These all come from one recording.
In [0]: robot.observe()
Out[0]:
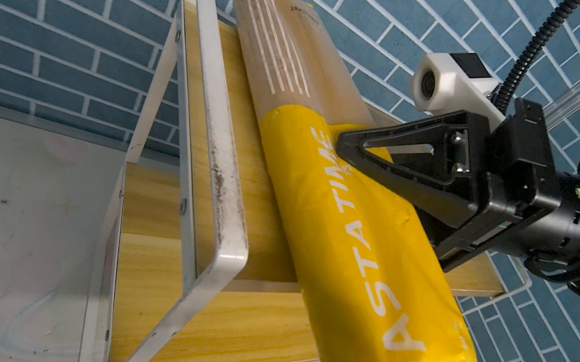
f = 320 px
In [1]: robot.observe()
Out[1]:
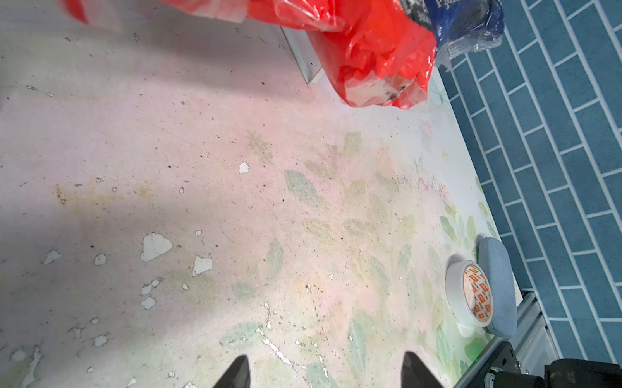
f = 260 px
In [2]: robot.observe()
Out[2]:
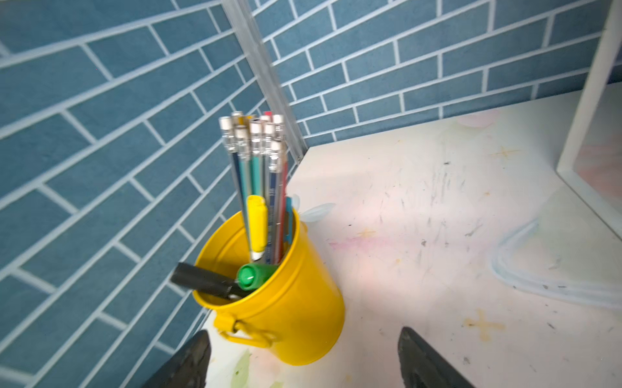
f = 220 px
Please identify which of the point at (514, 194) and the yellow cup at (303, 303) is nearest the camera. the yellow cup at (303, 303)
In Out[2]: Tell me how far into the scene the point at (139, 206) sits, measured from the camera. 287 mm
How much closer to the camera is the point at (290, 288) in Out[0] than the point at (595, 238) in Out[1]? 327 mm
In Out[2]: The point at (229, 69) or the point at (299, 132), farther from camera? the point at (299, 132)
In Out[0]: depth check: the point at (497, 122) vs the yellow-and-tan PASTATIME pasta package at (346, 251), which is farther the point at (497, 122)
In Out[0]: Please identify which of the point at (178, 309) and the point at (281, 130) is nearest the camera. the point at (178, 309)
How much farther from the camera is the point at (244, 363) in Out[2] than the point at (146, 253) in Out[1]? 29 mm
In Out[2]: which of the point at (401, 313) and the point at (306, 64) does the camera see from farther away the point at (306, 64)
